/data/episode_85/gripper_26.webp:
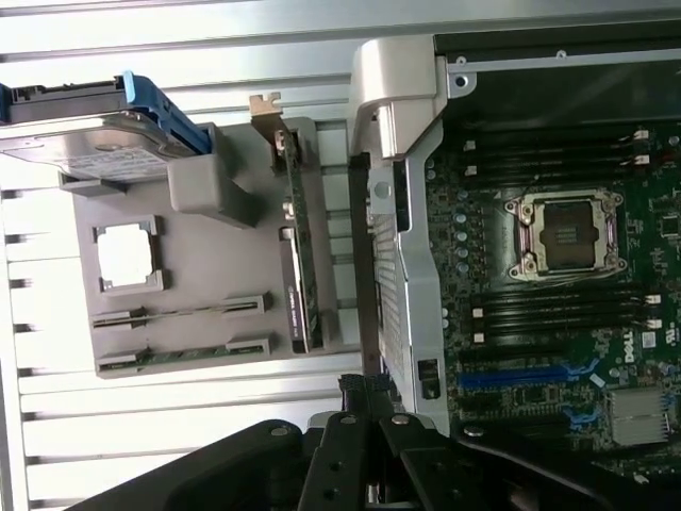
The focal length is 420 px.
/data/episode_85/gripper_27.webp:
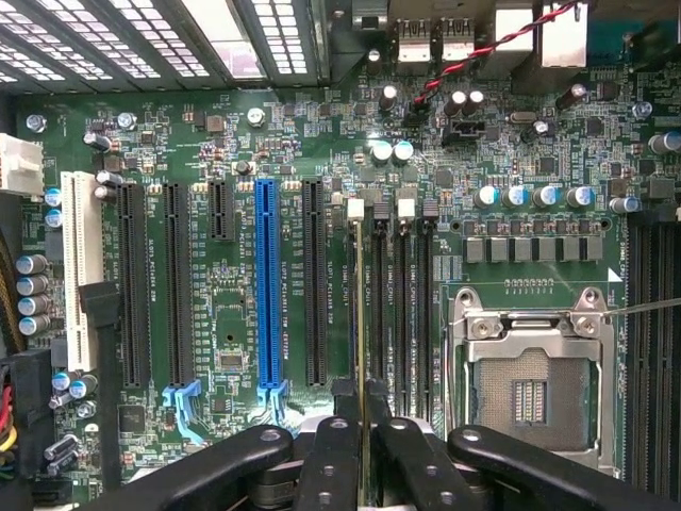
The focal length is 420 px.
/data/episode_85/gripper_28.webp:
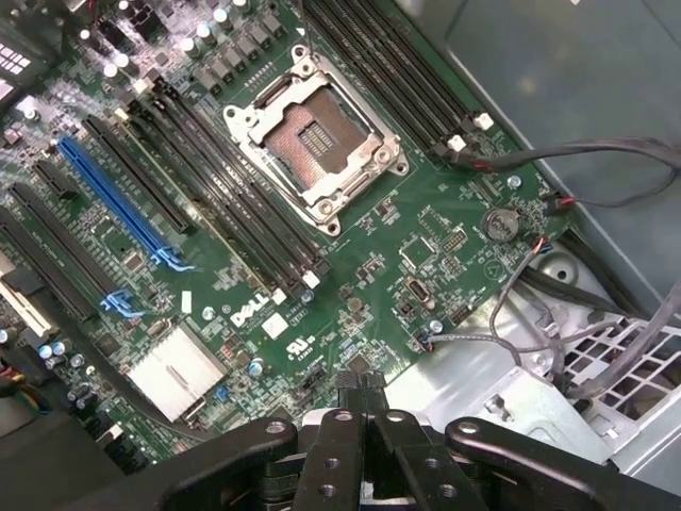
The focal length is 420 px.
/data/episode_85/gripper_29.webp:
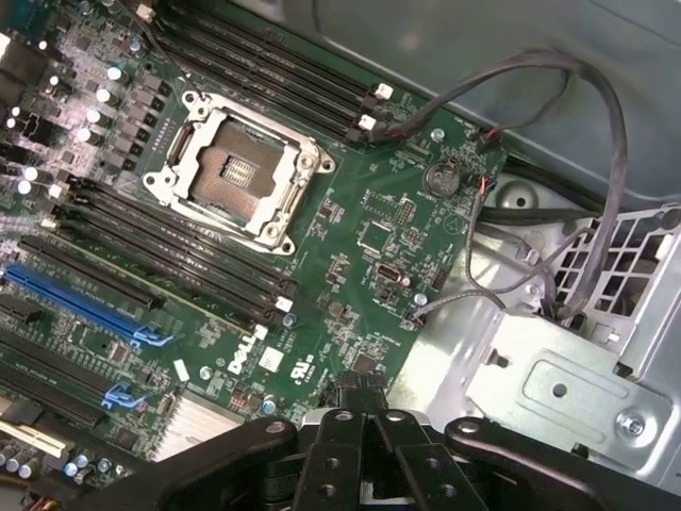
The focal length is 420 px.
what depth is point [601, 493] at about 0.077 metres
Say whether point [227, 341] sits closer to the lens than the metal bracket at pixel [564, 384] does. no
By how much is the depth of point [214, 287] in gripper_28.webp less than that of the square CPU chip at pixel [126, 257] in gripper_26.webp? 0.088 metres
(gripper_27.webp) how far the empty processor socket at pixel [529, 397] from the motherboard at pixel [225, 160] about 0.174 metres
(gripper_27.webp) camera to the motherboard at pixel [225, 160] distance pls about 0.188 metres
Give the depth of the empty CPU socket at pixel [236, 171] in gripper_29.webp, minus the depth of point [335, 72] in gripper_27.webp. 0.072 metres
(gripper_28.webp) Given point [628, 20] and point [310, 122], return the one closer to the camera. point [628, 20]
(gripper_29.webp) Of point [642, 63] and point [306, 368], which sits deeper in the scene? point [306, 368]
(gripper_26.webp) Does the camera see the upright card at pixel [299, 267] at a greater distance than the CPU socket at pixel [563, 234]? no
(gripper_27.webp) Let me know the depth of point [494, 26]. about 0.159 metres
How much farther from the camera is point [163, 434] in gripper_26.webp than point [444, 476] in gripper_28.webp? 0.295 metres
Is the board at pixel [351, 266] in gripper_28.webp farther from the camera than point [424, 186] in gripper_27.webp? yes
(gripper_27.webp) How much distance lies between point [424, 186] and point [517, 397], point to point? about 0.104 metres
